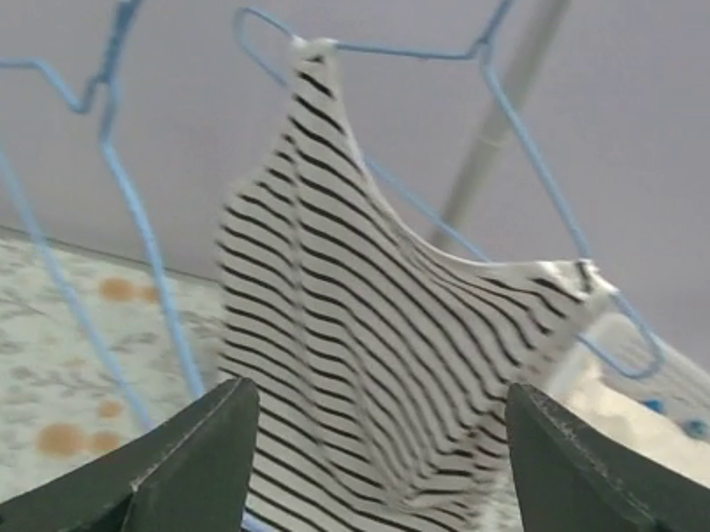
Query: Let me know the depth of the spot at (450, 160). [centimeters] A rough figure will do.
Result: 75
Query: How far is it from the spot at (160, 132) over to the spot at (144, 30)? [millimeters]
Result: 108
